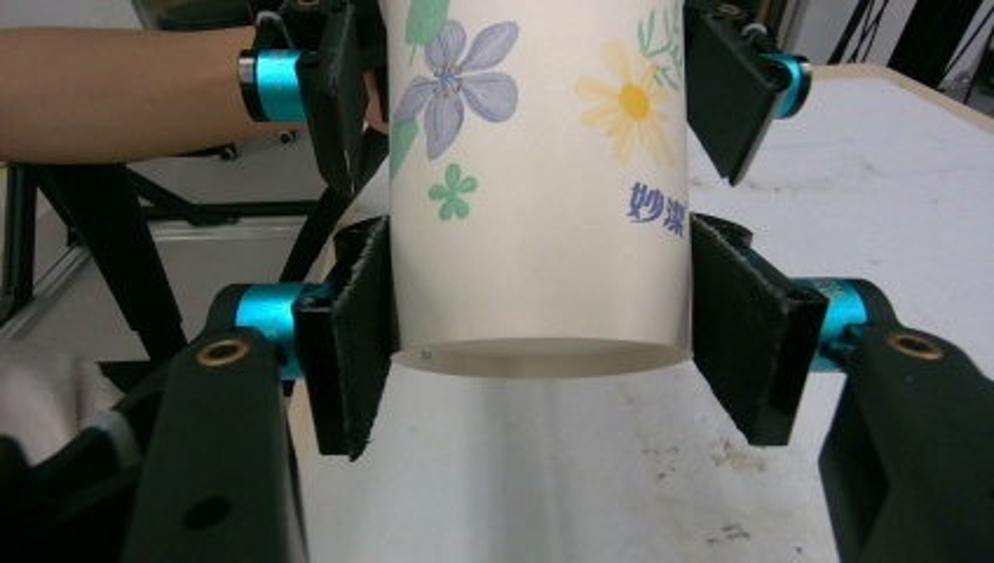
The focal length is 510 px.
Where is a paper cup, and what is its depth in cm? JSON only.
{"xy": [540, 216], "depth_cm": 7.0}
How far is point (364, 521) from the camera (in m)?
0.191
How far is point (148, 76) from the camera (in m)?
0.295
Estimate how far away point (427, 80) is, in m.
0.077
